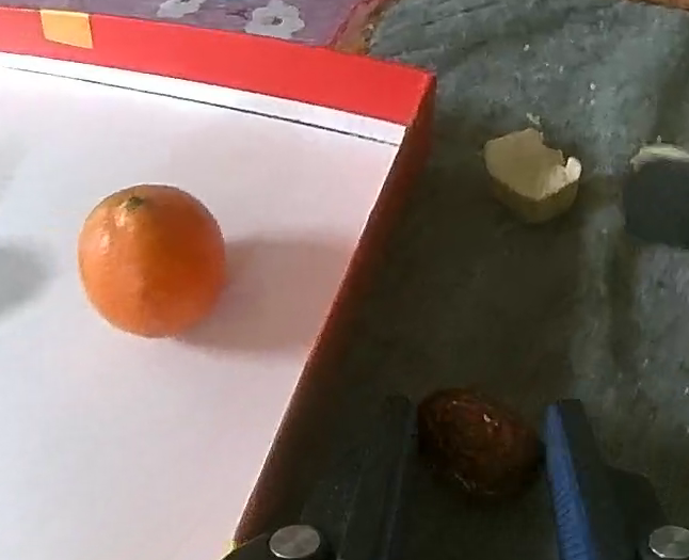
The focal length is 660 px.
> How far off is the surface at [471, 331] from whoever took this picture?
Approximately 158 mm.
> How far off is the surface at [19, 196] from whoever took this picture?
Approximately 187 mm.
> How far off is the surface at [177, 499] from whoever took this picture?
Approximately 135 mm.
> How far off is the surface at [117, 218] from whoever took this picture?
Approximately 134 mm.
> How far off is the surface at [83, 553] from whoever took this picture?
Approximately 129 mm.
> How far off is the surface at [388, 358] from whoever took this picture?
Approximately 155 mm.
